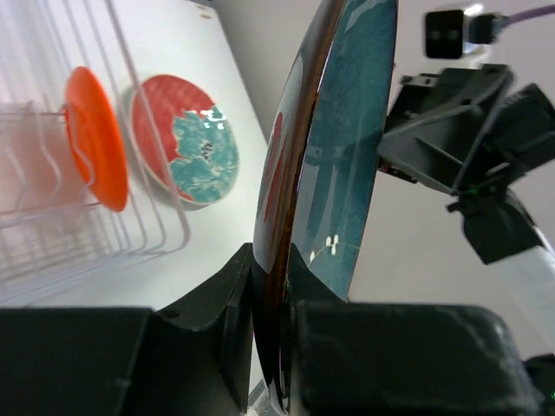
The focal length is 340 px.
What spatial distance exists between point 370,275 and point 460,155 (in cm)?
60.7

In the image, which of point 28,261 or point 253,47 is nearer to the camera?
point 28,261

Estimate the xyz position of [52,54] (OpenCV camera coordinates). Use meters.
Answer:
(-0.278, -0.194, 0.409)

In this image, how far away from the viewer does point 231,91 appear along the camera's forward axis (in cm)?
69.9

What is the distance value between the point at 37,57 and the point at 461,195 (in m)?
0.497

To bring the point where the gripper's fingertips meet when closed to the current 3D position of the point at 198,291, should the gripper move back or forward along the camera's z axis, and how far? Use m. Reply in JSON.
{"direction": "back", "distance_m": 0.059}

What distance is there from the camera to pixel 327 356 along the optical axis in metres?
0.032

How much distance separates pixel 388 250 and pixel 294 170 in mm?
728

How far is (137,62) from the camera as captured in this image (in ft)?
1.684

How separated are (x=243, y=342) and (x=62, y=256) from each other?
1.135 ft

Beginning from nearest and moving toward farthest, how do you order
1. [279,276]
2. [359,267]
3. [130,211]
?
[279,276], [130,211], [359,267]

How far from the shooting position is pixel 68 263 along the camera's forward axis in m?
0.367

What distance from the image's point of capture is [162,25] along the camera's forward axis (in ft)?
1.898

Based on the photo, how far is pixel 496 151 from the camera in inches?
12.53

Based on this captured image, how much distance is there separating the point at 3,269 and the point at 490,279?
31.02 inches

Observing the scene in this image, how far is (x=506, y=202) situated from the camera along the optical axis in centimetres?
32.0

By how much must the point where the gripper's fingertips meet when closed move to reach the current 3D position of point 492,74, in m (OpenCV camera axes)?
(0.162, -0.118, 0.096)

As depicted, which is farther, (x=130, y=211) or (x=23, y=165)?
(x=130, y=211)

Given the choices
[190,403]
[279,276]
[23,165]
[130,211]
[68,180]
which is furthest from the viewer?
[130,211]

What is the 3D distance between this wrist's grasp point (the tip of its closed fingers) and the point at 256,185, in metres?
0.547

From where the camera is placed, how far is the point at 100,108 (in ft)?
1.034

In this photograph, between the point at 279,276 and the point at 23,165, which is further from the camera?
the point at 23,165

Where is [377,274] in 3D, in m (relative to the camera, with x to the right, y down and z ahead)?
(0.233, 0.147, 0.808)

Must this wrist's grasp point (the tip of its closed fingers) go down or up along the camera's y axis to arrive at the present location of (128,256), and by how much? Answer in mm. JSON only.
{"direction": "down", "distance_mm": 39}

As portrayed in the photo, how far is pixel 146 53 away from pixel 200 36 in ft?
0.542

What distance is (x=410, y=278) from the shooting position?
0.771 m

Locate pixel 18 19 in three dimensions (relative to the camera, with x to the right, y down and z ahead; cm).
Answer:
(-30.1, -22.3, 38.8)
